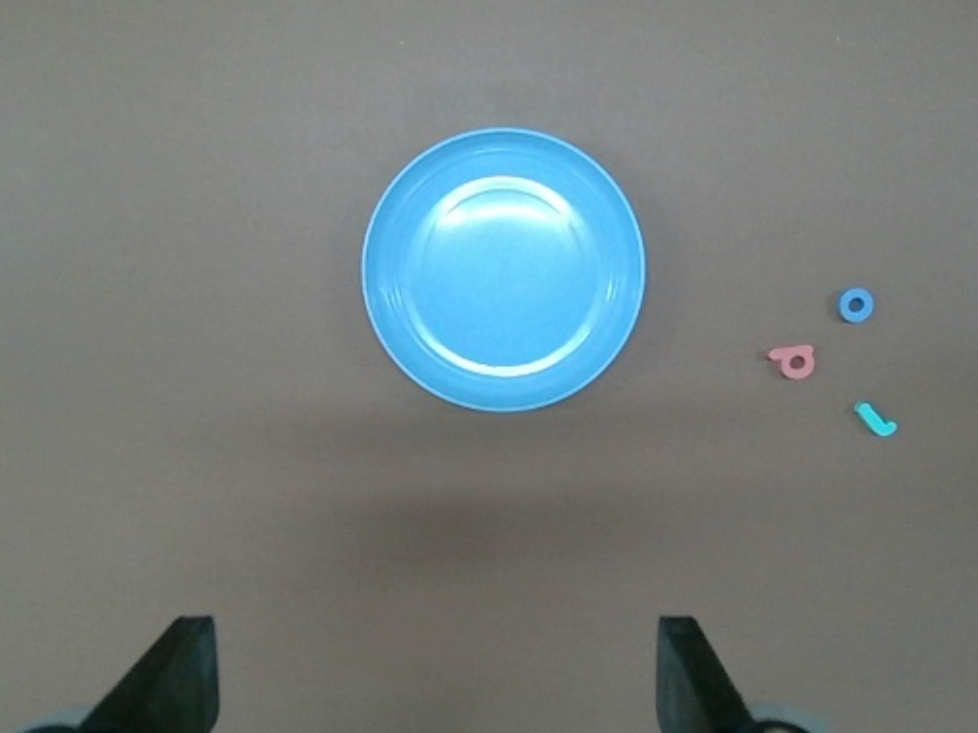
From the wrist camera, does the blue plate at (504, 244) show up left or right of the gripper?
right

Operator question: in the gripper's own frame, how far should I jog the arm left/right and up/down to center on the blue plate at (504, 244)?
2.3 centimetres right, 10.5 centimetres up

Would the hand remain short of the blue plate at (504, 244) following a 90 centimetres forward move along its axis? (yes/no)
no

